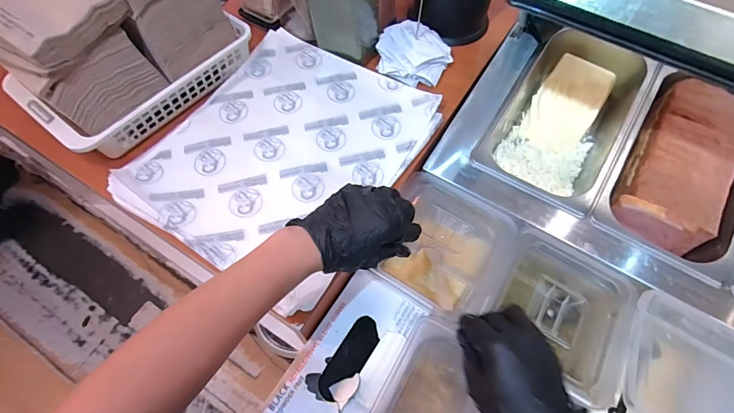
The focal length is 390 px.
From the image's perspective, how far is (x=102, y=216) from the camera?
1427mm

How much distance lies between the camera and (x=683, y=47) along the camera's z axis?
31.0 centimetres

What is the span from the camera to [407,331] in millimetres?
480

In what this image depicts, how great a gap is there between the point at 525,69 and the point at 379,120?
24.4 cm

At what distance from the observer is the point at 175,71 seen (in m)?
0.562

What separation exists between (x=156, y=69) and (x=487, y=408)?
57.8cm

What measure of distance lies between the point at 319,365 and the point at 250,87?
402 millimetres

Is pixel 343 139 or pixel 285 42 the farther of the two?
pixel 285 42

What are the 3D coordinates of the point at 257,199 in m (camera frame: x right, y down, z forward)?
(-0.140, -0.010, 0.499)

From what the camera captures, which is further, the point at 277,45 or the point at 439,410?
the point at 277,45

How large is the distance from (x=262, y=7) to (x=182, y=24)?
15.1cm

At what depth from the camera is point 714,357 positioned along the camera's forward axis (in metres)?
0.433

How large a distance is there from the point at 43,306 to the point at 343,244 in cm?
138.6

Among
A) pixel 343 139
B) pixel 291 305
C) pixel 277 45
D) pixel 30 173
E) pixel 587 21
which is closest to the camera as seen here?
pixel 587 21

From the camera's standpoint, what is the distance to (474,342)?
0.351 meters

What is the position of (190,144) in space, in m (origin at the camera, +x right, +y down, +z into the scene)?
(-0.242, -0.084, 0.534)

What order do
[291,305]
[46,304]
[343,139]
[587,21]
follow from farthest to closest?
[46,304]
[343,139]
[291,305]
[587,21]

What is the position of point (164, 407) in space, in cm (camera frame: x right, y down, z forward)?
(-14.6, 14.6, 28.3)

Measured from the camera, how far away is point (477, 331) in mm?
352

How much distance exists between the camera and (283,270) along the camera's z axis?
1.109 ft

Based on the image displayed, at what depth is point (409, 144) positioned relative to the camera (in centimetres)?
54.1

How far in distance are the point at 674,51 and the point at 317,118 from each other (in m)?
0.402

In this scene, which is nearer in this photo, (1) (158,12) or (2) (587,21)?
(2) (587,21)
